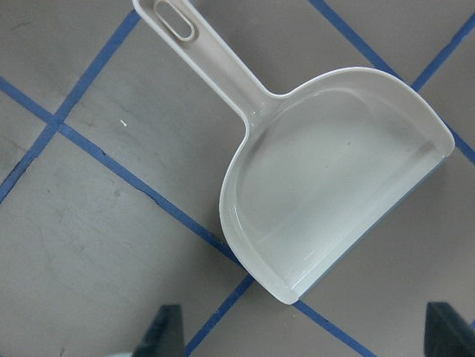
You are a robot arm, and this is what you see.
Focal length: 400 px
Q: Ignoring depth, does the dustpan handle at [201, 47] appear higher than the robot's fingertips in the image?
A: yes
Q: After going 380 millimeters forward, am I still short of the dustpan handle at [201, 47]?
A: no
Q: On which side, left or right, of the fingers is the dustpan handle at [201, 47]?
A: left
